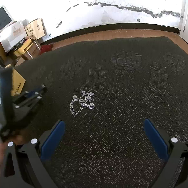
Distance of the cloth at (136,100) relative to point (142,75) in inches? Roughly is fine. 3 inches
Check whether the distance from the camera to the cloth at (136,100) exceeds 5.8 inches. (Y/N) Y
Is the camera more than 100 inches away from point (90,18)? (Y/N) N
How much distance separates the camera from point (173,120) in inches? Roughly is fine. 6 inches
Who's farther from the camera here, point (83,75) or point (142,75)? point (83,75)
